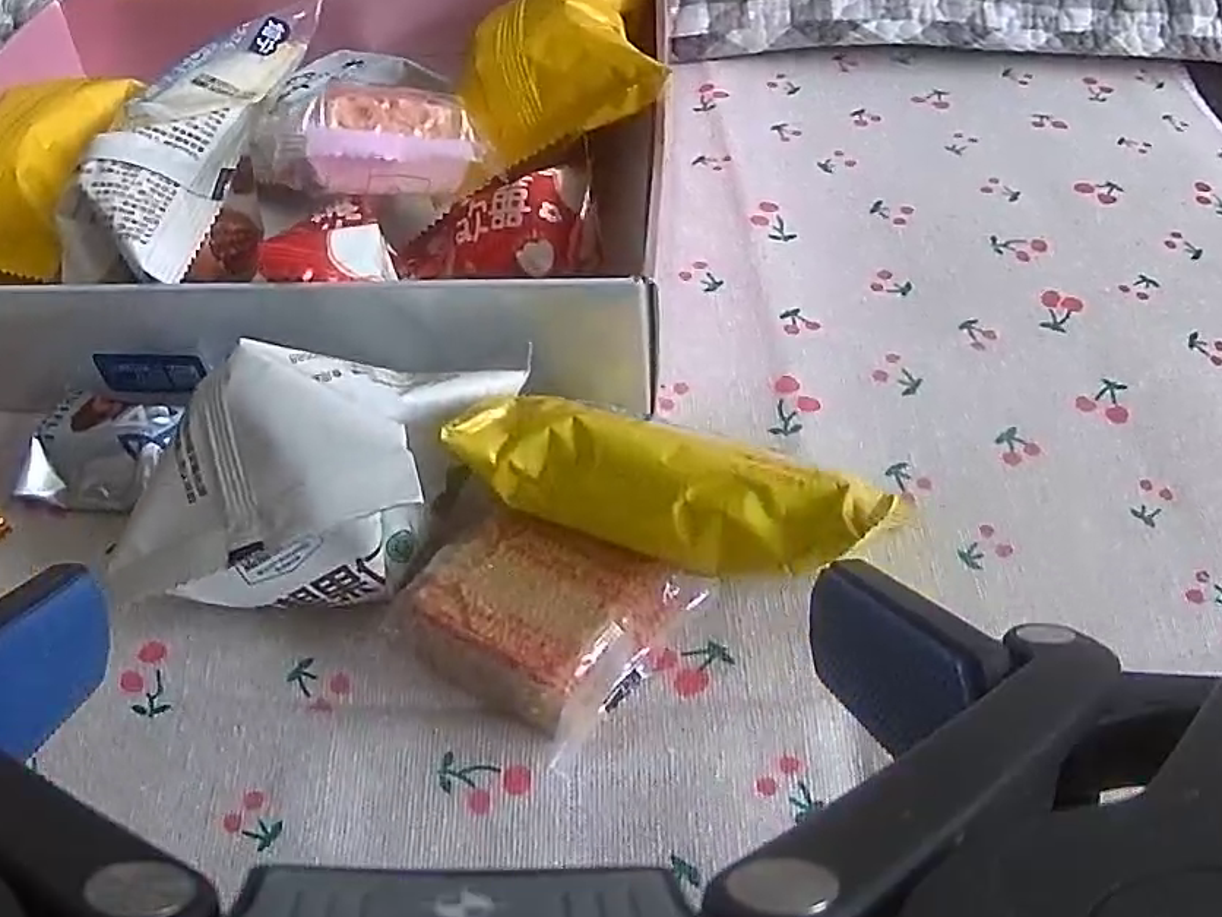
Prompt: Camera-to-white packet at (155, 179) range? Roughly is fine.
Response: 28 cm.

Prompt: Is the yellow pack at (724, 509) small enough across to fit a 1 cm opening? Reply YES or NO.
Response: NO.

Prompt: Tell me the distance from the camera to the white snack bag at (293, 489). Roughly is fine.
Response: 20 cm.

